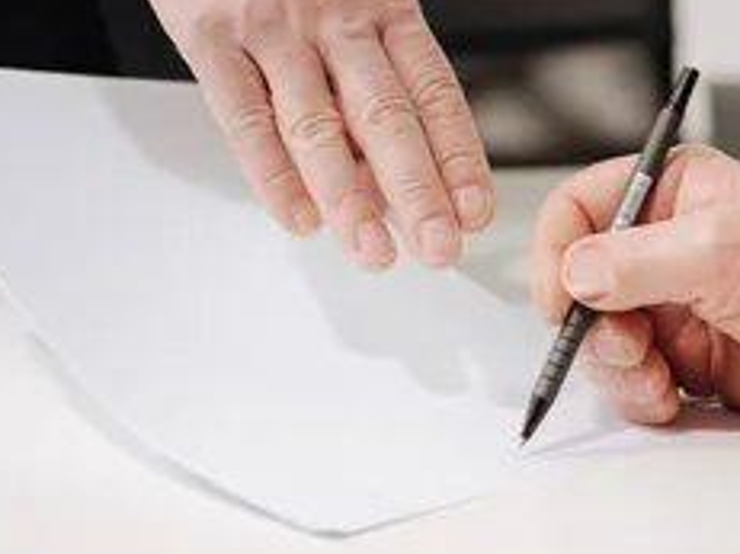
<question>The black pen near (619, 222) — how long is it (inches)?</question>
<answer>5.9 in</answer>
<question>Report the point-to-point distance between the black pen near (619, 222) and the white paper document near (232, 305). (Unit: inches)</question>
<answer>6.3 in</answer>
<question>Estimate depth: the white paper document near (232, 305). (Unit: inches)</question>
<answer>47.3 in</answer>
